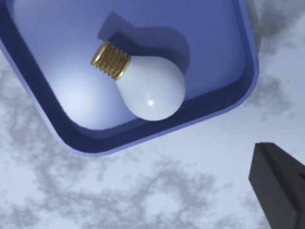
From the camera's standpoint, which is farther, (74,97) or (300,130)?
(300,130)

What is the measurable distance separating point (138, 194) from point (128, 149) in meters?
0.030

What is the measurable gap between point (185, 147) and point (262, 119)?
0.132ft

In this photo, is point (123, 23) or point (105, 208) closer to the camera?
point (123, 23)

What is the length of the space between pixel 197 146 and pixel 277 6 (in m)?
0.075

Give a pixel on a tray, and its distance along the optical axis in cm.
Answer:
(138, 27), 14.7 cm

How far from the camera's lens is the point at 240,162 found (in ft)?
0.620

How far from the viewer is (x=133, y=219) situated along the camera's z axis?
20.3 centimetres

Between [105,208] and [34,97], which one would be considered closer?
[34,97]

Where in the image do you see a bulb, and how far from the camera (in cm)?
(143, 81), 13.4 cm

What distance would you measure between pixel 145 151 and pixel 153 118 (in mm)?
43

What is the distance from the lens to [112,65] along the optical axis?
0.135 metres

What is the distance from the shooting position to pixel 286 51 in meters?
0.161

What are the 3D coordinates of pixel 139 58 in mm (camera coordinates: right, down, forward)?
(-5, -22, 139)

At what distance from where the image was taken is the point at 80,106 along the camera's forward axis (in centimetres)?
16.2

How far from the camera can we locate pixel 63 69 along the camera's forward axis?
0.502 ft

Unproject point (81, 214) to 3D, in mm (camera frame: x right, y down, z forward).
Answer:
(-40, 57, 198)

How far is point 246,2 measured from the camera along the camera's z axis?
0.489 ft

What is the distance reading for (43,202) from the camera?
0.629 feet
